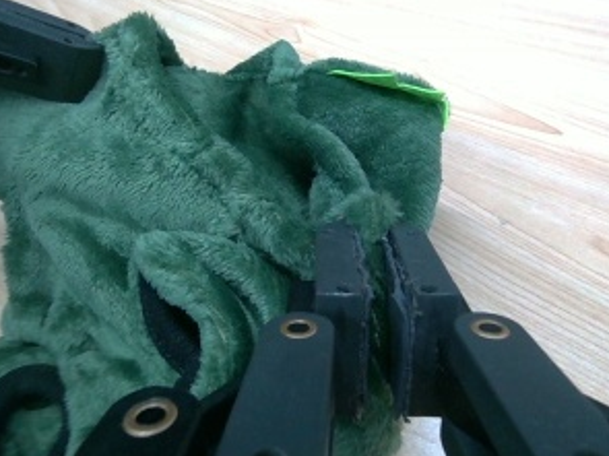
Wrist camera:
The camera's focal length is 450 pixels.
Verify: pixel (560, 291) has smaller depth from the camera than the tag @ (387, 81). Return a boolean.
false
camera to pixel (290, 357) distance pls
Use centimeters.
Roughly 6.3 cm.
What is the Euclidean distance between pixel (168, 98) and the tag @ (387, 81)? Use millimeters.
The distance is about 64 mm.
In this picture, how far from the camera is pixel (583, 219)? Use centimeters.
Roughly 18.5 cm from the viewpoint.
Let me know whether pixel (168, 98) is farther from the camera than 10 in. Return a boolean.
false
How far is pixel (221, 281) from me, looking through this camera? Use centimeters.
Approximately 9.6 cm.
